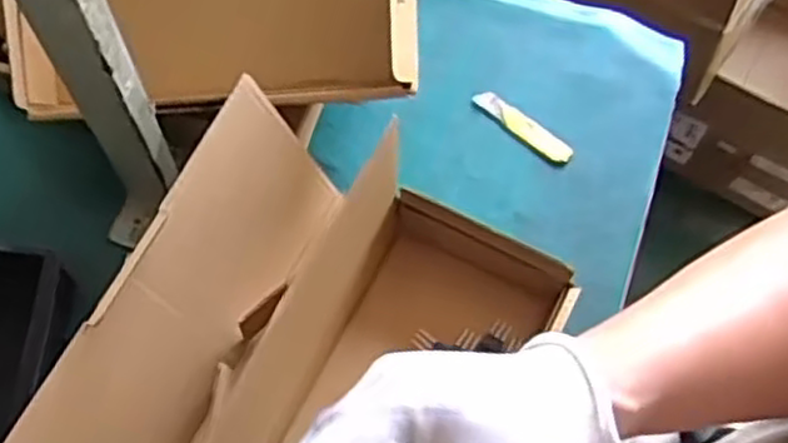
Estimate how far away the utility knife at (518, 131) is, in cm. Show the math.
Edges: (477, 94), (569, 161)
Physical size across the line of sight ≈ 10.8 cm
Apparent size = √((569 − 477)² + (161 − 94)²) = 114 px
Focal length ≈ 870 px
Distance = focal length × physical size ÷ apparent size = 870 × 10.8 ÷ 114 = 82.4 cm
